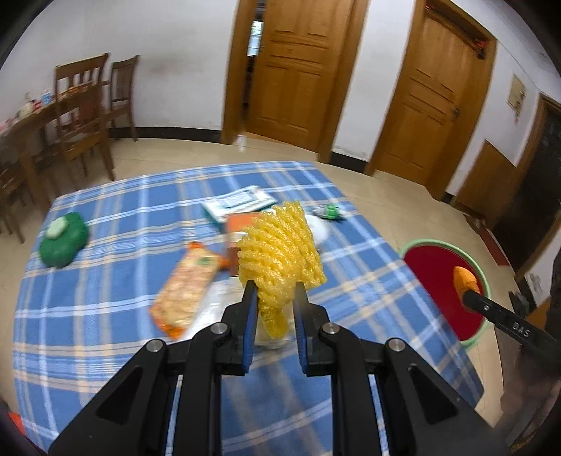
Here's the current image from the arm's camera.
Operator: At what distance from the camera does pixel (323, 130) appear?
A) 469.8 cm
B) 175.1 cm
C) 769.5 cm
D) 286.8 cm
Robot: B
Operator: At what distance from the camera does pixel (244, 298) appear?
A) 5.4 cm
B) 34.0 cm
C) 18.4 cm
D) 9.9 cm
Robot: D
Operator: At what distance from the camera does pixel (116, 213) appear?
A) 53.2 cm
B) 25.8 cm
Robot: B
Operator: At what distance from the camera does pixel (196, 201) appear?
A) 30.4 cm
B) 43.4 cm
Robot: A
